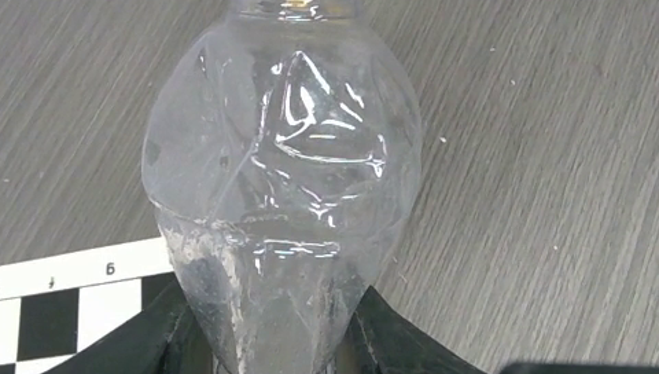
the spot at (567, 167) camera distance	12 inches
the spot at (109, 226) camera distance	13 inches
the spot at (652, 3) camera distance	13 inches
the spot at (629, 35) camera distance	13 inches
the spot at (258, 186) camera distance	4 inches
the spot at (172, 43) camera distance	15 inches
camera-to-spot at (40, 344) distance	12 inches
